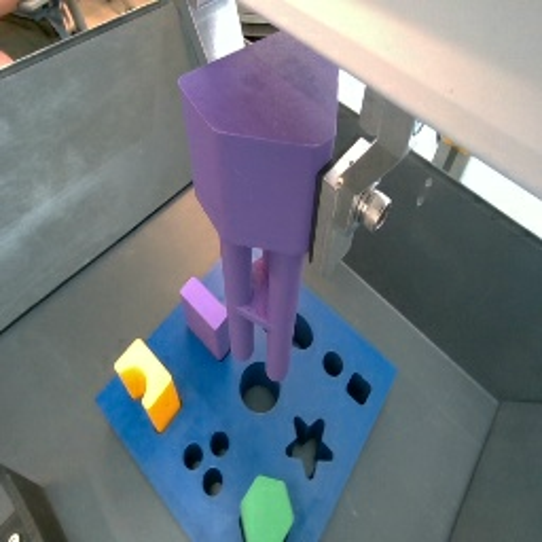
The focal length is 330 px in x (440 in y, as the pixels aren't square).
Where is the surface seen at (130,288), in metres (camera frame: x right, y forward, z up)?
(-0.186, 0.455, -0.019)

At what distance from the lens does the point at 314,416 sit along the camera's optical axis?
334mm

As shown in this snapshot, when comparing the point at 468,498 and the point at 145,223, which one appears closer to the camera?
the point at 468,498

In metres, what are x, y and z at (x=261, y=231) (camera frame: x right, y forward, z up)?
(-0.001, 0.136, 0.012)

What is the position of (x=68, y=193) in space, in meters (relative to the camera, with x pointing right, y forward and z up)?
(-0.273, 0.455, 0.081)

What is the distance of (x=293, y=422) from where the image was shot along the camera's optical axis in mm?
331

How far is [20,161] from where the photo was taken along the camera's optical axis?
16.82 inches

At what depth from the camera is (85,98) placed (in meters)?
0.469

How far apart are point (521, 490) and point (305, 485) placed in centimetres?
21.5

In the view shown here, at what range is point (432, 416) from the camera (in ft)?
1.276

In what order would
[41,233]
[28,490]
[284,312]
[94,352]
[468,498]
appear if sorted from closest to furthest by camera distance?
[284,312]
[28,490]
[468,498]
[94,352]
[41,233]

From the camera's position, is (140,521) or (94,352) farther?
(94,352)

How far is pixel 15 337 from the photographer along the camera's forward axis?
0.415 meters

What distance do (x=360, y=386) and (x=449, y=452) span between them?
0.117 metres

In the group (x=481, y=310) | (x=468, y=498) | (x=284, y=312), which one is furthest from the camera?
(x=481, y=310)

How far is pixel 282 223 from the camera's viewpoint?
0.429ft

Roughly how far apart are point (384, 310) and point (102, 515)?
37.9 centimetres

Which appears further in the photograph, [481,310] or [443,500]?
[481,310]

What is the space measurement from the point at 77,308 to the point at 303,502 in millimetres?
340

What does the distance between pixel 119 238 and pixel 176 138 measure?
6.07 inches

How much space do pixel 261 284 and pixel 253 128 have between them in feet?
0.295

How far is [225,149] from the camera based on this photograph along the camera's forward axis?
115 mm

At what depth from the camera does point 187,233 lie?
0.503 m
